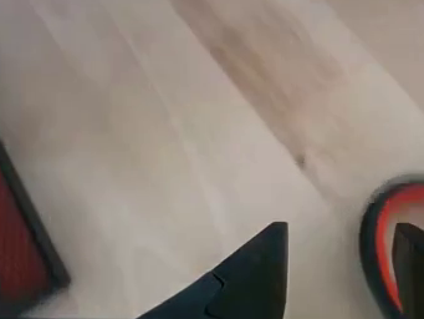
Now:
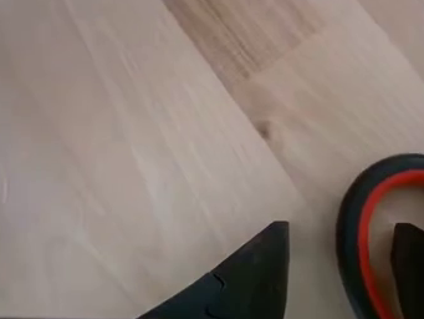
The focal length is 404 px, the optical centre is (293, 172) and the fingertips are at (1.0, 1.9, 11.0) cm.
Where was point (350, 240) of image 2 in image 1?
[370, 247]
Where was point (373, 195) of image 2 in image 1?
[387, 207]
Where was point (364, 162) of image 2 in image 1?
[380, 183]
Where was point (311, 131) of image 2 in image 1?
[337, 160]
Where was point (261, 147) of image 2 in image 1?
[299, 174]
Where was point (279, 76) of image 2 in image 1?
[309, 115]
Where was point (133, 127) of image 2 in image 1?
[198, 161]
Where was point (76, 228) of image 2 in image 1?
[156, 240]
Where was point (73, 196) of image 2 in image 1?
[154, 216]
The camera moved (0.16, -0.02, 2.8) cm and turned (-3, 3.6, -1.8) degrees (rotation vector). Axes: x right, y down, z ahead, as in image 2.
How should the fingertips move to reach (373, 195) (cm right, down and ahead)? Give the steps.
In image 1: (387, 207)
Lens distortion: small, but there's too little parallax to triangulate reliably
Depth by eye ≈ 9.6 cm
Right of the camera = (x − centre x) × depth ÷ focal length = (373 − 293) × 9.6 ÷ 404 = 1.9 cm
Down from the camera = (y − centre y) × depth ÷ focal length = (195 − 172) × 9.6 ÷ 404 = 0.5 cm
From the fingertips = (right, down, depth) − fingertips = (1.9, 0.5, 9.6) − (1.0, 1.9, 11.0) = (0.9, -1.4, -1.4) cm
Between the fingers? maybe
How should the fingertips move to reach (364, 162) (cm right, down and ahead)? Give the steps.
In image 1: (380, 183)
Lens distortion: small
Without the rotation = (380, 183) rotated by (3, -3.6, 1.8) degrees = (354, 164)
Parallax in x = 354 − 364 = -10 px
Pixels from centre = 354 − 293 = 61 px
Depth = (focal length × move right − pixels from centre × move ahead) ÷ parallax = (404 × 0.16 − 61 × 2.8) ÷ (-10) = (64.64 − 170.8) ÷ (-10) = -106.16 ÷ (-10) = 10.6 cm
Right of the camera = (x − centre x) × depth ÷ focal length = (364 − 293) × 10.6 ÷ 404 = 1.9 cm
Down from the camera = (y − centre y) × depth ÷ focal length = (162 − 172) × 10.6 ÷ 404 = -0.3 cm
From the fingertips = (right, down, depth) − fingertips = (1.9, -0.3, 10.6) − (1.0, 1.9, 11.0) = (0.9, -2.2, -0.4) cm
Between the fingers? no
